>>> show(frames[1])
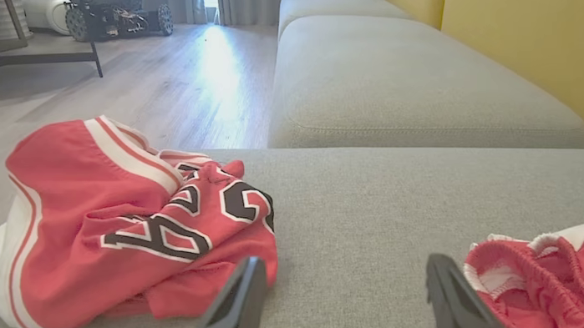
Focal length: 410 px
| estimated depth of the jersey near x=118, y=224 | 241mm |
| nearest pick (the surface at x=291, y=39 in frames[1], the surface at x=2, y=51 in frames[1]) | The surface at x=291, y=39 in frames[1] |
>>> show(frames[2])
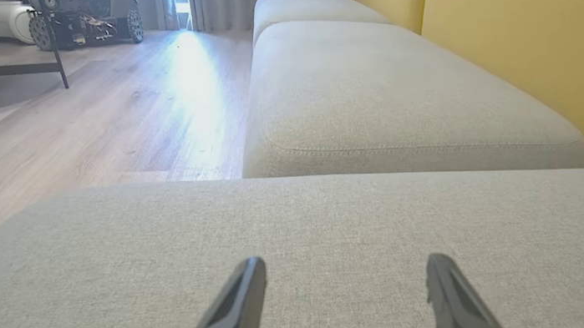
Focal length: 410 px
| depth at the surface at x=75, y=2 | 3050mm |
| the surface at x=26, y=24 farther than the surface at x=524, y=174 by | 2615mm |
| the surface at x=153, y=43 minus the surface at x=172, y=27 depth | -516mm |
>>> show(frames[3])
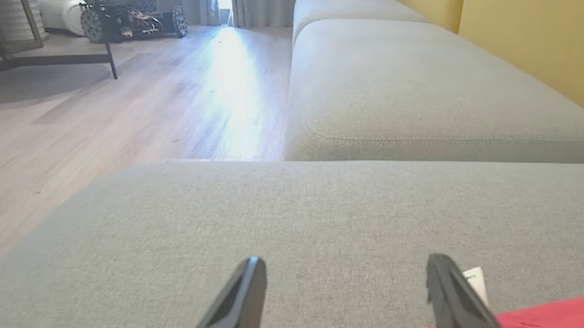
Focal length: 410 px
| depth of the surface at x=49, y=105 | 1875mm |
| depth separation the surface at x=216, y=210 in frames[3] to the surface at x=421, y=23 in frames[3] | 1208mm |
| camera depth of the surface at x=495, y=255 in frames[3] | 284mm |
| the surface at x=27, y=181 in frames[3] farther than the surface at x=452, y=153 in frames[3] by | 642mm |
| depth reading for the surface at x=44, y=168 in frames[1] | 281mm |
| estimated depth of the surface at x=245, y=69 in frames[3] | 2443mm |
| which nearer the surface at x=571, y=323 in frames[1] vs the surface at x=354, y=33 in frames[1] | The surface at x=571, y=323 in frames[1] |
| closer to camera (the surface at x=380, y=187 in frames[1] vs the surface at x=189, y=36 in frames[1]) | The surface at x=380, y=187 in frames[1] |
